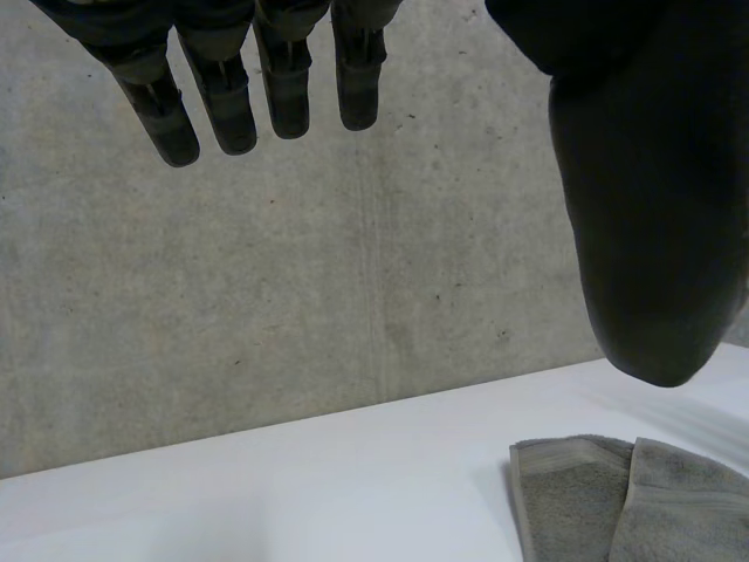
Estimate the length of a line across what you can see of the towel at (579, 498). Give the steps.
Physical span ≈ 9.3 cm
Endpoints: (514, 498), (624, 498)
Apparent span = 624 - 514 = 110 px
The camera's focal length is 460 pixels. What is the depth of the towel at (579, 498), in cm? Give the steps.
Depth = focal length · physical span / apparent span = 460 · 9.3 / 110 = 38.9 cm
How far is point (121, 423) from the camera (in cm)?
61.2
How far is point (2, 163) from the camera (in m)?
0.54
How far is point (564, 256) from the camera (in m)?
0.78
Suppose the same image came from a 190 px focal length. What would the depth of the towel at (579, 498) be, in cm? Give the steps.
Depth = focal length · physical span / apparent span = 190 · 9.3 / 110 = 16.1 cm
